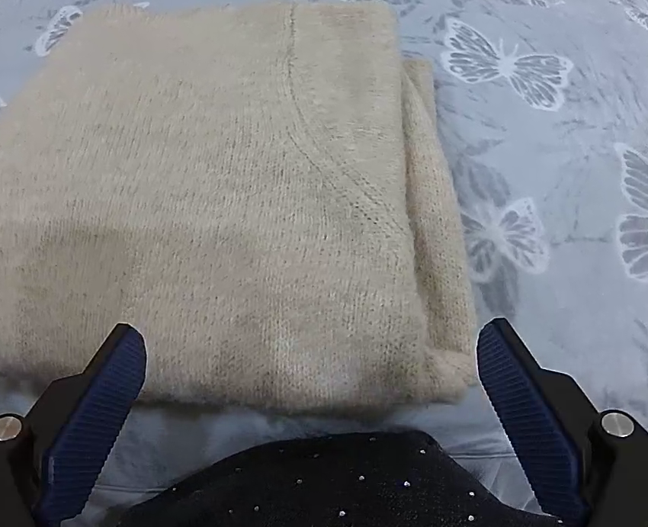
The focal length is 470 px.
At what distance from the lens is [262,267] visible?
6.68 inches

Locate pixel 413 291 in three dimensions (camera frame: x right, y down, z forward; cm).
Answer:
(3.2, 1.0, 16.8)

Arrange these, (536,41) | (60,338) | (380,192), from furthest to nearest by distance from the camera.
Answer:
1. (536,41)
2. (380,192)
3. (60,338)

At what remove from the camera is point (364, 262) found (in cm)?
17.1

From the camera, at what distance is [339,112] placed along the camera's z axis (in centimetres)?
21.0

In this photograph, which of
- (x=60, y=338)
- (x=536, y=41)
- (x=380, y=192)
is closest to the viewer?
(x=60, y=338)

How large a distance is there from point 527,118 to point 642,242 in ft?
0.380

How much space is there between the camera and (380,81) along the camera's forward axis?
222mm

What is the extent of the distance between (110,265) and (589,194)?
0.269 m

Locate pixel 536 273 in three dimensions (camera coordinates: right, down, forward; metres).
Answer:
(0.114, 0.008, 0.237)

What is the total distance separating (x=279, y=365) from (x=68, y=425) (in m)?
0.090

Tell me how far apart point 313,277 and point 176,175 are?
0.074 m

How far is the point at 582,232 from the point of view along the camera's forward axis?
0.250 m

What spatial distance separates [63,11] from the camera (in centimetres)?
37.5

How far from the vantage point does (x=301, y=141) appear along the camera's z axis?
7.83 inches

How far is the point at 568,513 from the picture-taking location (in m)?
0.064

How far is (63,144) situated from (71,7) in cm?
30.5

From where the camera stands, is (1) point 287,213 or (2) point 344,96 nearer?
(1) point 287,213

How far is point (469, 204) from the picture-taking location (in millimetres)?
260

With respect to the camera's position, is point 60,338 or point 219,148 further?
point 219,148

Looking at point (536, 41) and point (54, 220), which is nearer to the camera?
point (54, 220)

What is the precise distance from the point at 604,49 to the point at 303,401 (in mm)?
395

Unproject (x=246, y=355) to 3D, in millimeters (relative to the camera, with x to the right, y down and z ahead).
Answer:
(-26, 32, 158)
